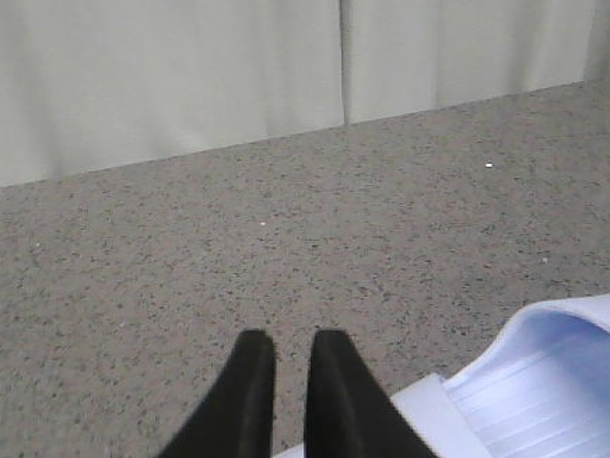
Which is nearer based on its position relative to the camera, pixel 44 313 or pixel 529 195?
pixel 44 313

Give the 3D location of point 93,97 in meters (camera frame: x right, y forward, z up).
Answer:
(-0.161, 0.517, 0.100)

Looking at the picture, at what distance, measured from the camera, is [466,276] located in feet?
1.48

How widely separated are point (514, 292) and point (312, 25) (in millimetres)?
258

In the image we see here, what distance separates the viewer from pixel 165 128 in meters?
0.55

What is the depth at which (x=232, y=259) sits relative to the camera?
18.18 inches

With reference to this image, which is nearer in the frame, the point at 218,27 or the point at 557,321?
the point at 557,321

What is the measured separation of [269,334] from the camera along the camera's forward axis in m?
0.41

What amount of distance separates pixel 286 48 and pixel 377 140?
4.46 inches

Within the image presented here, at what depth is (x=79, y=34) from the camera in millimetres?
488

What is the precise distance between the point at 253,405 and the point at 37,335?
35.4cm

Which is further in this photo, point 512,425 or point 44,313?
point 44,313

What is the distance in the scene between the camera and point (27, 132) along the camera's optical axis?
0.52 meters

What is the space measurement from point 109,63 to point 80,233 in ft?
0.42

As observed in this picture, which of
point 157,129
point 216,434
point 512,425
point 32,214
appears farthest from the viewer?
point 157,129

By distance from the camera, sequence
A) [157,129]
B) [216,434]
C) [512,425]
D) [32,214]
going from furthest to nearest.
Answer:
[157,129] → [32,214] → [512,425] → [216,434]

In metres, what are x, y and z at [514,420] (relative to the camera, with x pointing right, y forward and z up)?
(0.090, 0.309, -0.083)

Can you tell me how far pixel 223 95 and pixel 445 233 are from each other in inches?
8.23

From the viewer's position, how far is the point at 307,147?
580 millimetres

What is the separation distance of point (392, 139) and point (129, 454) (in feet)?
1.14

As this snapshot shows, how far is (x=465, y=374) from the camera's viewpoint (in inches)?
12.63

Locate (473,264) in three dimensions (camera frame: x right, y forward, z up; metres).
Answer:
(0.111, 0.461, -0.023)

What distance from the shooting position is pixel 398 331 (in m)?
0.41
